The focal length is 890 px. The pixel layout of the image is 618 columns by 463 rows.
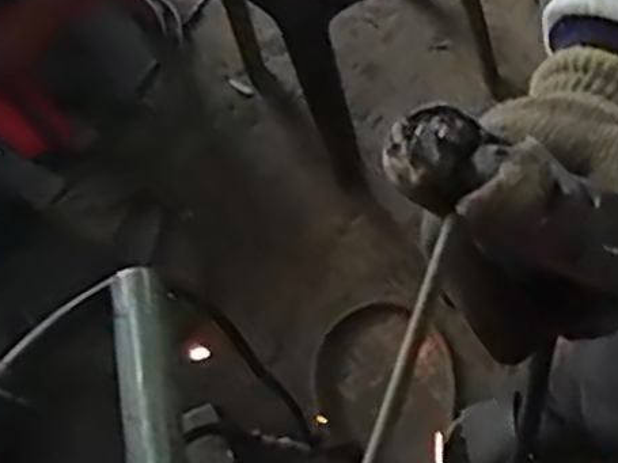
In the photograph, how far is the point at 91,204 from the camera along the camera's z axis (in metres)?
1.53

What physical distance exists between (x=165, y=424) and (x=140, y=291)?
6.0 centimetres

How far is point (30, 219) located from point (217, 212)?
11.74 inches

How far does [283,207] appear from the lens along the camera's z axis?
143.7 cm

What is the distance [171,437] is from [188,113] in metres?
1.22

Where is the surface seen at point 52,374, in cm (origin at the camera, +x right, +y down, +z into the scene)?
(-10.7, 6.0, 42.1)

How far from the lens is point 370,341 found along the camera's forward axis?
4.324 feet

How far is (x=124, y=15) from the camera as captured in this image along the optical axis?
5.355 feet

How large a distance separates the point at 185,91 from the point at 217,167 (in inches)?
6.56

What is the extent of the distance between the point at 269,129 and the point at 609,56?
1.19 m

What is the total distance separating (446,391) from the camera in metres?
1.26

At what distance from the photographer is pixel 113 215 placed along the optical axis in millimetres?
1518

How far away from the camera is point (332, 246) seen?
1385mm

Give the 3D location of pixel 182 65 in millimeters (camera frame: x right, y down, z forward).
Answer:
(-212, -290, 1602)

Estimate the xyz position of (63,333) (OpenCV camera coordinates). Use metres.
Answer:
(-0.105, 0.044, 0.431)

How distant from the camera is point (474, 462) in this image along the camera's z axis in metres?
1.18

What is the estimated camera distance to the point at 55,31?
1.56 metres
